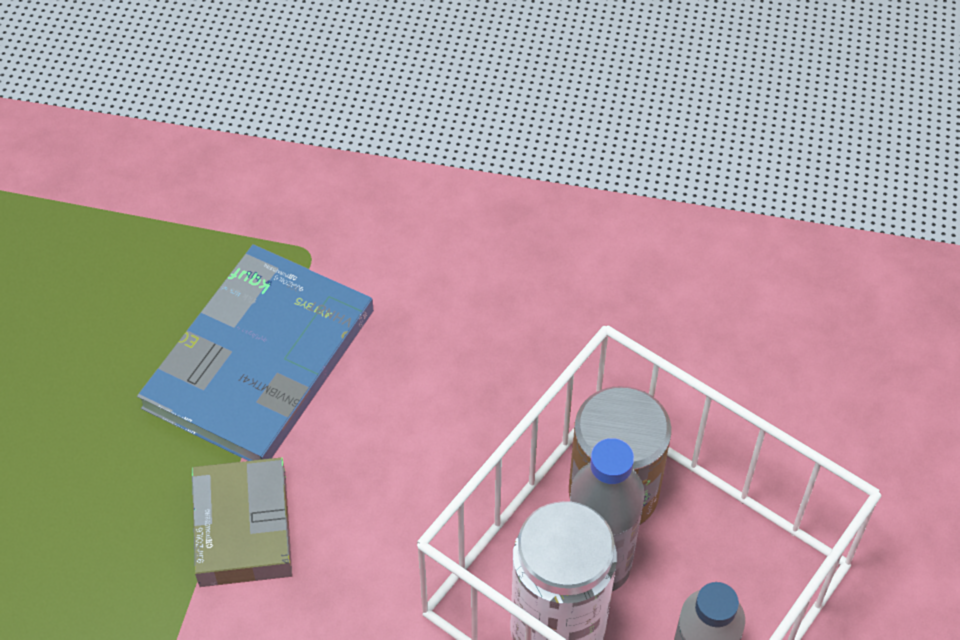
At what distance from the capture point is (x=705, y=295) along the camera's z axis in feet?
4.70

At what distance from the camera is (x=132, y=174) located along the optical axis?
1.51 m

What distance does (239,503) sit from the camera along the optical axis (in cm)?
128.7

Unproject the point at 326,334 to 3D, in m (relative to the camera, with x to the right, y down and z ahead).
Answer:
(-0.132, 0.012, 1.385)

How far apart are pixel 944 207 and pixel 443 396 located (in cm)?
140.0

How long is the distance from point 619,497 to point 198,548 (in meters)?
0.34

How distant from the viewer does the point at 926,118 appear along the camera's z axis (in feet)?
8.63

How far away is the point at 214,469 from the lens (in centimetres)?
130.4

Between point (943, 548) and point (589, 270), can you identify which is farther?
point (589, 270)

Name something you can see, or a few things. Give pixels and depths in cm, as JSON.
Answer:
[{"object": "box", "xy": [241, 522], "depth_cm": 127.7}, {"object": "jar", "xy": [564, 571], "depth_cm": 111.8}]

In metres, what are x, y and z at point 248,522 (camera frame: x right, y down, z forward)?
(-0.183, 0.160, 1.277)

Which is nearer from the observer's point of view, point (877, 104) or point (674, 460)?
point (674, 460)

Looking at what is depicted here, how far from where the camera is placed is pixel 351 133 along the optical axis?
2.61m

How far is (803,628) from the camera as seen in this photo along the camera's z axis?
124.7 centimetres

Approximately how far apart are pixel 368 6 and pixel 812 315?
1531mm

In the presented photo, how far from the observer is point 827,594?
126.3 centimetres

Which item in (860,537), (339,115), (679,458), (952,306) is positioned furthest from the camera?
(339,115)

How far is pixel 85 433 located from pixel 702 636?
1.775 feet
